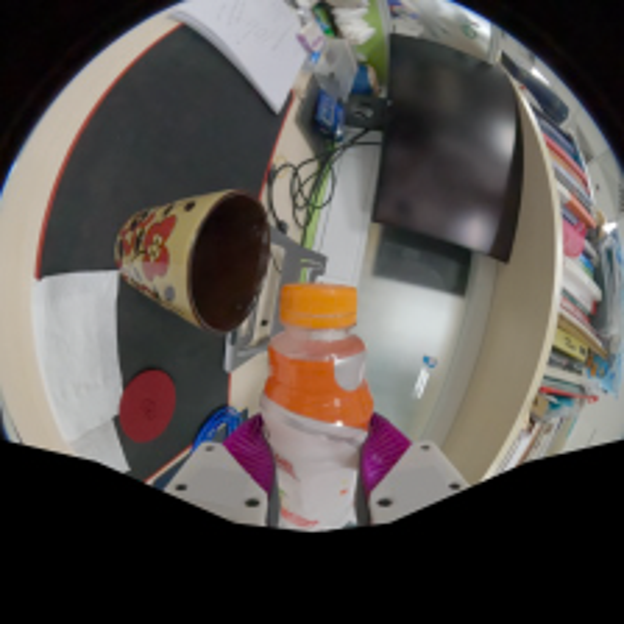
Estimate depth: the small plastic bottle. I need it in mm. No need to be exact. Just the number.
=> 97
What is the maximum extent of the orange cap at pixel 316,307? I need it in mm. No need to be exact. Just the number.
=> 30
The orange cap at pixel 316,307: how wide? I need it in mm. No need to be exact. Just the number.
=> 17
Which is further off, the dark monitor or the brown patterned cup?
=> dark monitor
